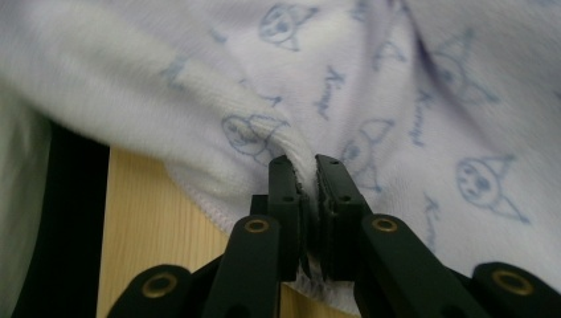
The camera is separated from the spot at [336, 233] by 7 centimeters.
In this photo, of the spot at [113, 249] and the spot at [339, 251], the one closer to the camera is the spot at [339, 251].
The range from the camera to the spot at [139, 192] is 12 centimeters.
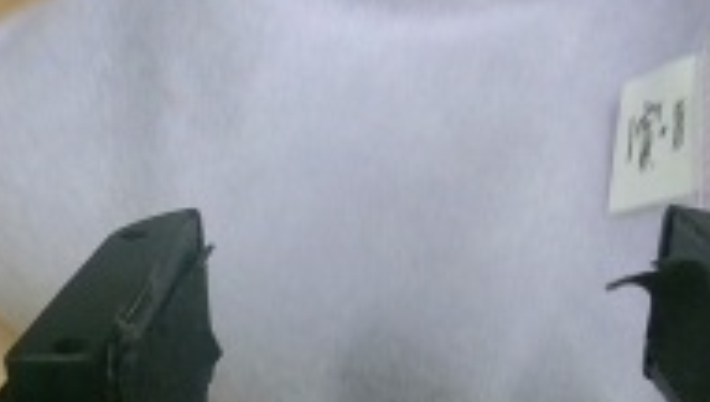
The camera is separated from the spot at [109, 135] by 19 centimeters.
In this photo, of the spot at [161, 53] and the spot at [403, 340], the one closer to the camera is the spot at [403, 340].
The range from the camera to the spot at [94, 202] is 18 centimeters.
